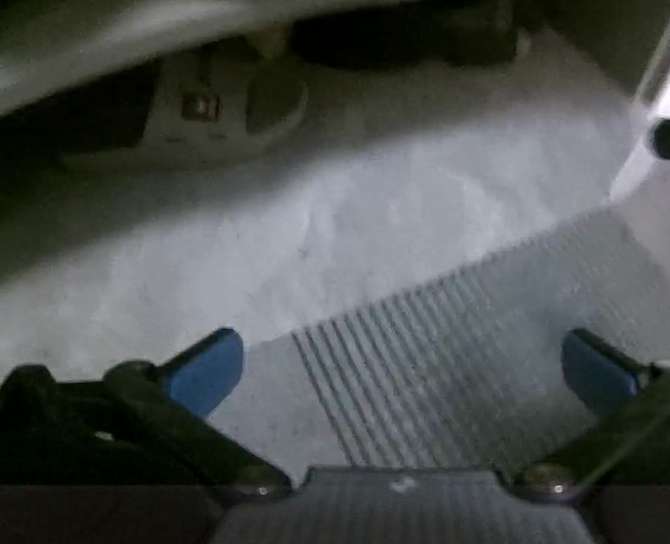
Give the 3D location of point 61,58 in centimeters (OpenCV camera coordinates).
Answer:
(-13.8, -9.7, 20.1)

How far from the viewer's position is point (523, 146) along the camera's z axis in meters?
0.435

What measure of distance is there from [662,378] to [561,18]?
593 mm

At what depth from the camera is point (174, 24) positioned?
8.51 inches

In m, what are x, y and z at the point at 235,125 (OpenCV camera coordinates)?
(-0.086, -0.121, 0.405)

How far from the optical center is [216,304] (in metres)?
0.358

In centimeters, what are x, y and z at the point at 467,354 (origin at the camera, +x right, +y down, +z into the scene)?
(8.9, 5.8, 33.1)

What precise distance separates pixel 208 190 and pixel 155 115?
0.258 feet

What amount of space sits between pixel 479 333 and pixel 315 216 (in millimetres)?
156

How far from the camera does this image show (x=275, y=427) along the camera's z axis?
1.017ft

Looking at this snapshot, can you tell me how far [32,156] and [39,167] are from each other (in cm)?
2.6

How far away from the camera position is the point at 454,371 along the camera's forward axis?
32.6 cm

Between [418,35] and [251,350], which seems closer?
[251,350]

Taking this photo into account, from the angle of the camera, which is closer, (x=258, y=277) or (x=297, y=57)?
(x=258, y=277)

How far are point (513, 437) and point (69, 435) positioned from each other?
0.944 feet

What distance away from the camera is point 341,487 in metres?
0.066

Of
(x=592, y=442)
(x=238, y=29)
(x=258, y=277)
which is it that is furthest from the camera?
(x=258, y=277)

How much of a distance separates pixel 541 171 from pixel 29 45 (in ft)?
1.354

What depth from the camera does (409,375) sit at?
326mm

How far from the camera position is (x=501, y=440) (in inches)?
11.75

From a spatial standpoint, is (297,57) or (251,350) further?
(297,57)

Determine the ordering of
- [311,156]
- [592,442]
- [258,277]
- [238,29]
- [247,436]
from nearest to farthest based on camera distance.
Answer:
[592,442] < [238,29] < [247,436] < [258,277] < [311,156]

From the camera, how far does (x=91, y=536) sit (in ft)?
0.175
